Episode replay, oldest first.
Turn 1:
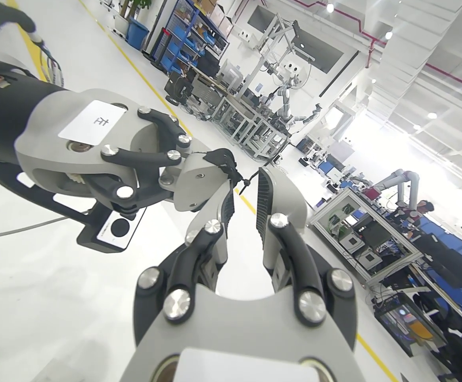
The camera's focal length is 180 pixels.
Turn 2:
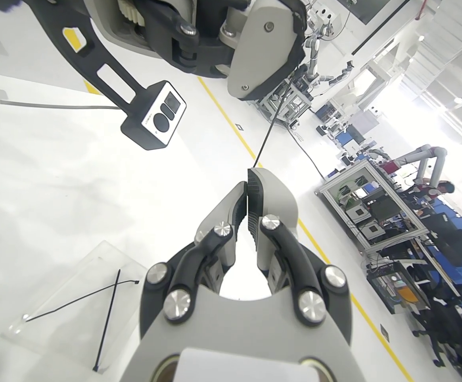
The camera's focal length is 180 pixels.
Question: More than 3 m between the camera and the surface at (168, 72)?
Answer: No

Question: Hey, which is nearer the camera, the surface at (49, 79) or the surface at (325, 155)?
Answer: The surface at (49, 79), it seems.

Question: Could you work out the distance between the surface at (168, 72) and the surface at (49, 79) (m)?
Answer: 1.34 m or so.

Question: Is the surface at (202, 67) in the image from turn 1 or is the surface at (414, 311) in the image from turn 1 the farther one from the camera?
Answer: The farther one is the surface at (202, 67) in the image from turn 1.

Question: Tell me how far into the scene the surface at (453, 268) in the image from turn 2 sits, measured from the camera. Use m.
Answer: Its depth is about 2.13 m.

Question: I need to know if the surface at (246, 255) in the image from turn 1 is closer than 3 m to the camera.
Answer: Yes

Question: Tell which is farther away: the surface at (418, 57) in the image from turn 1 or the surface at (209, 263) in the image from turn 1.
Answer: The surface at (418, 57) in the image from turn 1 is farther.

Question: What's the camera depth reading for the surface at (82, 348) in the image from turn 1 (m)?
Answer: 0.27 m from the camera.

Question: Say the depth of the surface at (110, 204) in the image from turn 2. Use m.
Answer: I'd estimate 0.31 m.

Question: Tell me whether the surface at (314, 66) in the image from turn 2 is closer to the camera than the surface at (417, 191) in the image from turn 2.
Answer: No

